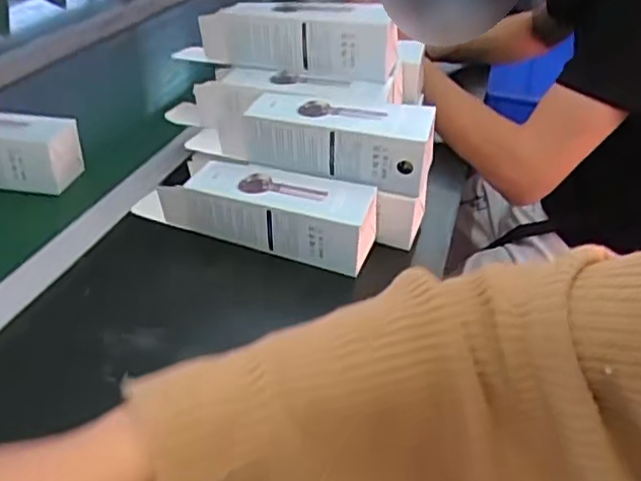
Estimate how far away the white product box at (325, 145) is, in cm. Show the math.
Edge pixels: (216, 129), (426, 175)
Actual size ≈ 19.6 cm
Apparent size = √((426 - 216)² + (175 - 129)²) = 215 px
Focal length ≈ 660 px
Distance = focal length · actual size / apparent size = 660 · 19.6 / 215 = 60.2 cm
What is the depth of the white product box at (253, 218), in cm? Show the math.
Edge pixels: (160, 185), (372, 245)
Actual size ≈ 20.1 cm
Apparent size = √((372 - 160)² + (245 - 185)²) = 220 px
Distance = focal length · actual size / apparent size = 660 · 20.1 / 220 = 60.3 cm
